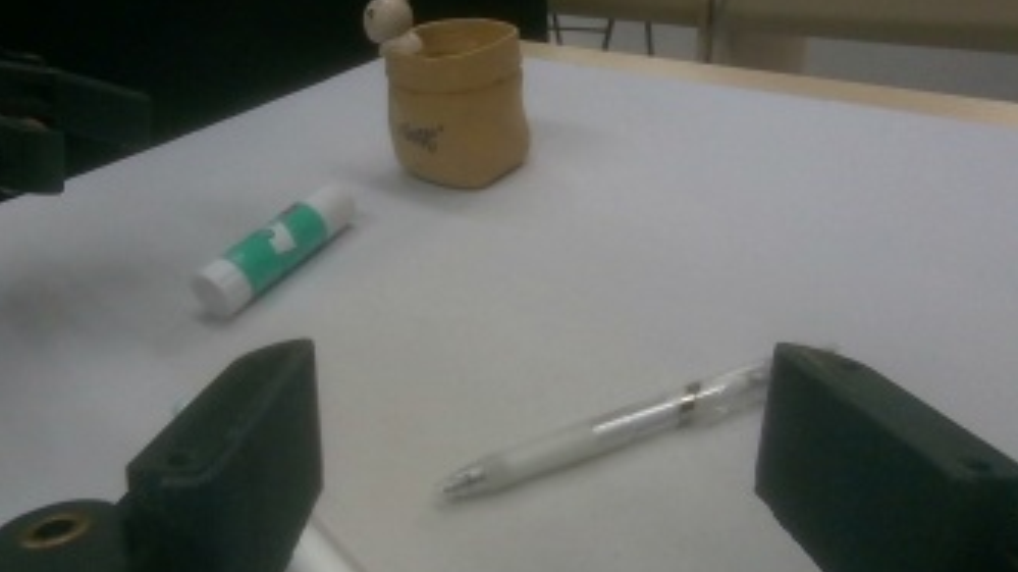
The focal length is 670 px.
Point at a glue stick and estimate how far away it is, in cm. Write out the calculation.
Position in the image: (279, 246)
Endpoints: (202, 304), (348, 192)
Span in the image = √((348 - 202)² + (304 - 192)²) = 184 px
True span ≈ 9.9 cm
Depth = focal length · true span / span in the image = 670 · 9.9 / 184 = 36.0 cm
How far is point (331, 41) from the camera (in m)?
1.15
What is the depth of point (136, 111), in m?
0.31
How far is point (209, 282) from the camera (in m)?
0.31
